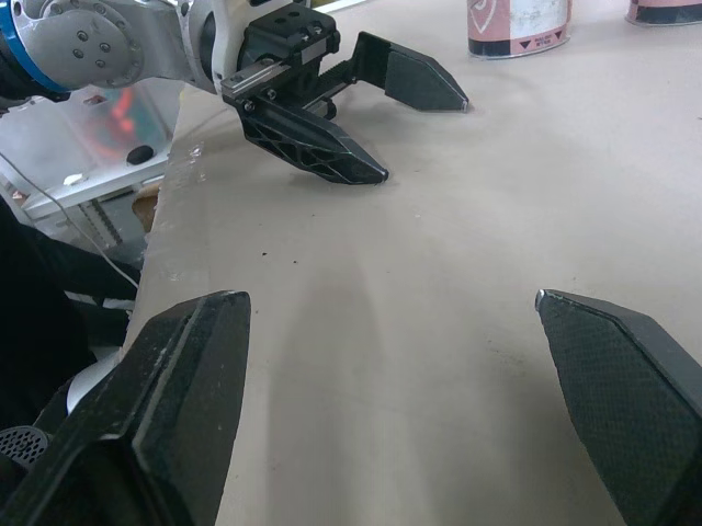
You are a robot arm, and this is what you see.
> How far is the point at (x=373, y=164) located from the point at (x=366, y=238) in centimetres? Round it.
4 centimetres.
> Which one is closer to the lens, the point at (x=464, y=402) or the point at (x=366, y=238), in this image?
The point at (x=464, y=402).
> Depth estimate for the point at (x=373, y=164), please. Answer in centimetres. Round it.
19 centimetres.
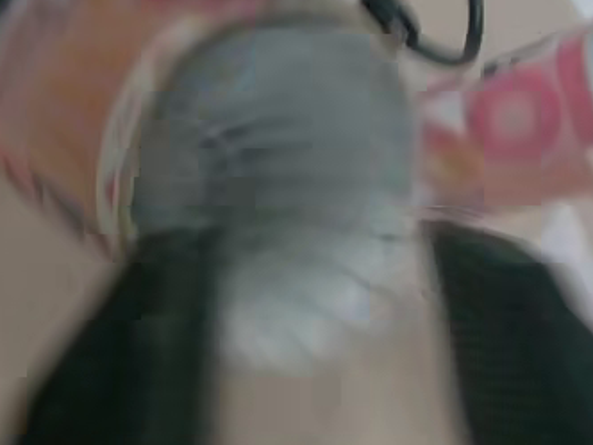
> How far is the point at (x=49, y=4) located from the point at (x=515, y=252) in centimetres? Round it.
13 centimetres.
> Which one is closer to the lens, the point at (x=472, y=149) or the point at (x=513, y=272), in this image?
The point at (x=513, y=272).
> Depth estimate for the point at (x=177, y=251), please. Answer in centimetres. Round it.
8 centimetres.
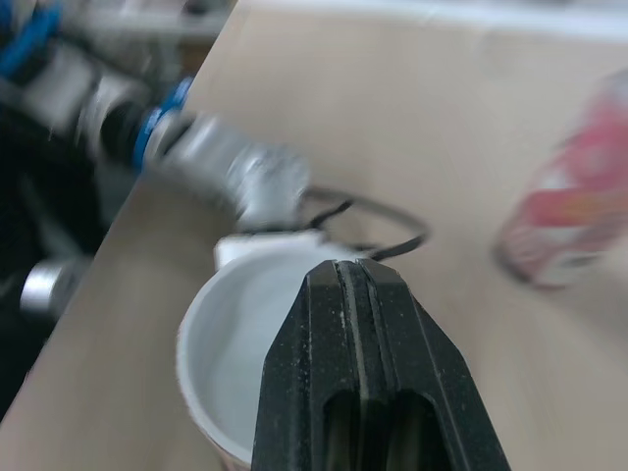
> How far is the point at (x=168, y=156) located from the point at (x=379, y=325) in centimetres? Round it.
24 centimetres.
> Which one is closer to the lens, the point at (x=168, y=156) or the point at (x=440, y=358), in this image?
The point at (x=440, y=358).
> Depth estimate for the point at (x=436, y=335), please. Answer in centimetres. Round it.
7 centimetres.
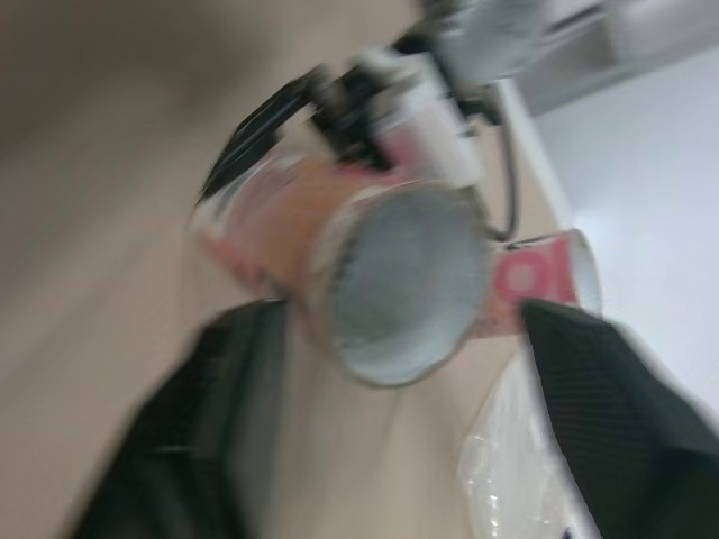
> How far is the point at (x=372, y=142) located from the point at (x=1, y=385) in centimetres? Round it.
18 centimetres.
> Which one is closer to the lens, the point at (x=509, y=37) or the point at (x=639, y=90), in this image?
The point at (x=509, y=37).
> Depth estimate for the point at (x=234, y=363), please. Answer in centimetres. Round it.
7 centimetres.
